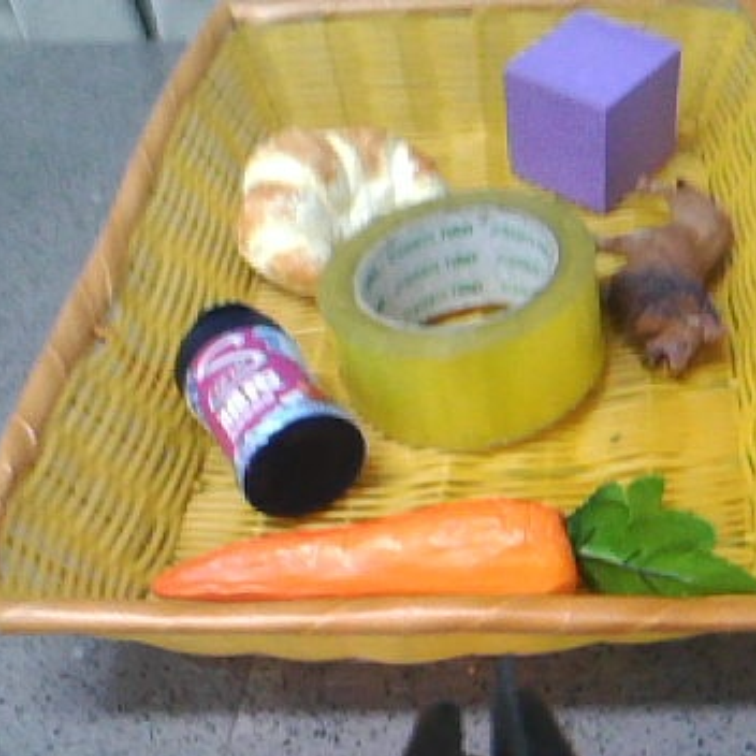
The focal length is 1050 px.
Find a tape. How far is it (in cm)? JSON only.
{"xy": [460, 306], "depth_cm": 47.1}
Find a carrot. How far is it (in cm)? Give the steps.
Location: (480, 546)
Edge pixels: (206, 552), (569, 545)
Apparent size = sqrt((569 - 206)**2 + (552 - 545)**2) = 363 px
True size ~ 12.1 cm
Depth = focal length * true size / apparent size = 1050 * 12.1 / 363 = 35.0 cm
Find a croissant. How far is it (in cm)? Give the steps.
Location: (316, 183)
Edge pixels: (243, 252), (392, 136)
Apparent size = sqrt((392 - 243)**2 + (252 - 136)**2) = 189 px
True size ~ 9.0 cm
Depth = focal length * true size / apparent size = 1050 * 9.0 / 189 = 50.0 cm
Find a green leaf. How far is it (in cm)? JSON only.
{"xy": [636, 546], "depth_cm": 33.1}
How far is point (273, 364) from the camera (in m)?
0.39
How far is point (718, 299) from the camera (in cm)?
46.7
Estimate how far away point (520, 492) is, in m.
0.40
